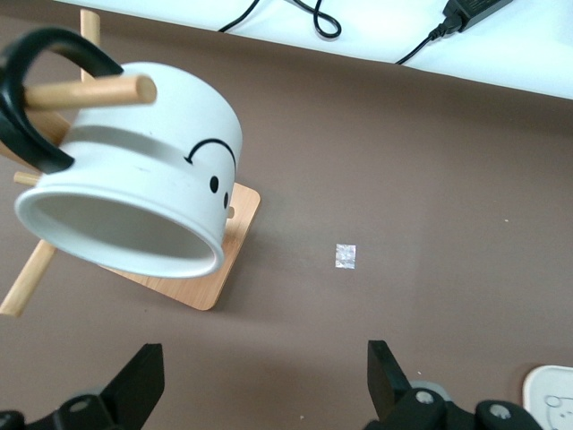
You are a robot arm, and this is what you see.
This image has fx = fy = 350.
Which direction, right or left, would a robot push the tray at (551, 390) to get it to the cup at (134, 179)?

left

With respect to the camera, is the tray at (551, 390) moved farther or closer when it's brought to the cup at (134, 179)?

closer

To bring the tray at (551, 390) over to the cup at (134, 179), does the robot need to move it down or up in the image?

up

